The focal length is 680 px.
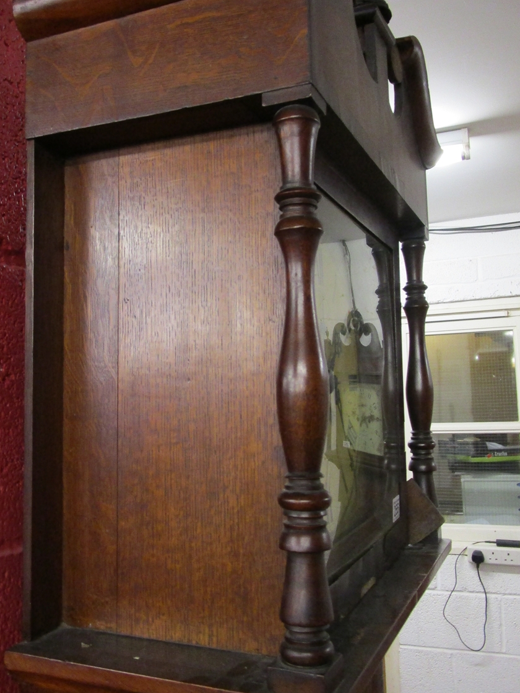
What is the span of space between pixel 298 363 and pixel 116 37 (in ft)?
1.12

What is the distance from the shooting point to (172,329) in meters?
0.62

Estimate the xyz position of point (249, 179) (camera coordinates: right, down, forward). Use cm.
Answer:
(-1, -15, 61)

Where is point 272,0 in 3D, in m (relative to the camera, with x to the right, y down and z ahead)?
(0.01, -0.28, 0.55)

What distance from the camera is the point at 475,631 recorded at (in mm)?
3321

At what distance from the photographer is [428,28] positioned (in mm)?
1624

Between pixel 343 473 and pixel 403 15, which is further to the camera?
pixel 403 15

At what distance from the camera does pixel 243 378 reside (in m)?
0.60

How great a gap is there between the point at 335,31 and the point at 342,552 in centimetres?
50

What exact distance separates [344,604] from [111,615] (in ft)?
0.74

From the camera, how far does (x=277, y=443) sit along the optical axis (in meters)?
0.58

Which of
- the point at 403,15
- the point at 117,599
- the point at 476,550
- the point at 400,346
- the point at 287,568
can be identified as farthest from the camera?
the point at 476,550

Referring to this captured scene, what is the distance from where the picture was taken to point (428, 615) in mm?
3398

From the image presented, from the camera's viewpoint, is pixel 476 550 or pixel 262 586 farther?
pixel 476 550

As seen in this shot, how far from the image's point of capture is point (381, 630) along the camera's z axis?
2.11 feet

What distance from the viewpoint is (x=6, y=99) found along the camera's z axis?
2.34 feet

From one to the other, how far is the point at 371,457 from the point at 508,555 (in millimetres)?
2759

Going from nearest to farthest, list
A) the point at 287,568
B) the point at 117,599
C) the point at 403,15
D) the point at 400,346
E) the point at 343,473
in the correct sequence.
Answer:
the point at 287,568, the point at 117,599, the point at 343,473, the point at 400,346, the point at 403,15

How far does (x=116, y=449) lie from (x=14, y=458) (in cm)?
13

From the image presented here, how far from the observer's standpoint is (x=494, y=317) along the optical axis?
3.53 m

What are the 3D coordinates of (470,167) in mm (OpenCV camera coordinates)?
(802, -682, 2625)

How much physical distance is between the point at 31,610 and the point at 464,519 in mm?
3247

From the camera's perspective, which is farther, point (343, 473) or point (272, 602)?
point (343, 473)
